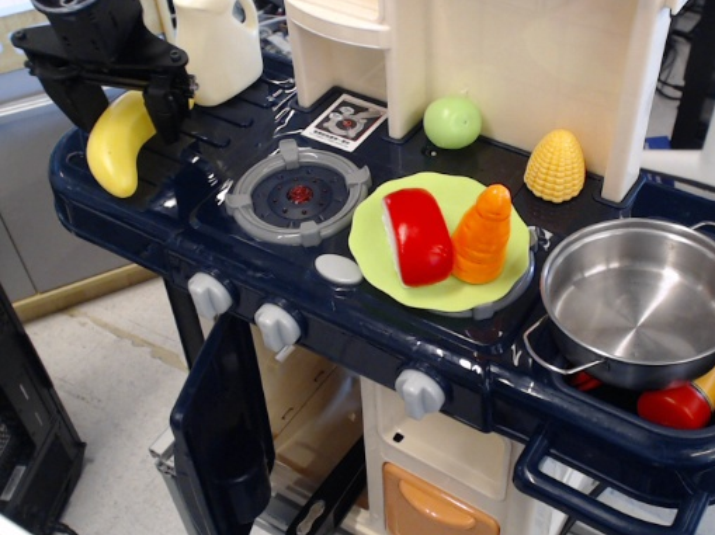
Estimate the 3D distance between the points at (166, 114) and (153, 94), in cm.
1.6
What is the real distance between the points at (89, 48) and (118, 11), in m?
0.026
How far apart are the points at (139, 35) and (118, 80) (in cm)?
3.0
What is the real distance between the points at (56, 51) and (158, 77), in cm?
5.6
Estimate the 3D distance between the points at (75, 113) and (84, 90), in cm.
1.7
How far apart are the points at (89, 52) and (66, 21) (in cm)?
2.2
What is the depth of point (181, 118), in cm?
53.0
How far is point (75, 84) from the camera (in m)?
0.510
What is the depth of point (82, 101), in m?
0.521
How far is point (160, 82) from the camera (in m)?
0.484
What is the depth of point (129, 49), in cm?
47.8
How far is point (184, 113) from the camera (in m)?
0.531
